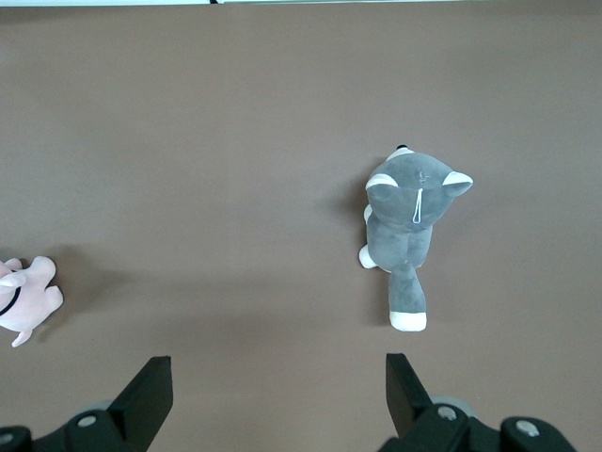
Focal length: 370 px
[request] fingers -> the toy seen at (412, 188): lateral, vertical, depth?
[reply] 15.7 cm to the right, 7.4 cm up, 32.3 cm forward
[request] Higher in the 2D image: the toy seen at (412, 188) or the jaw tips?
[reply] the toy seen at (412, 188)
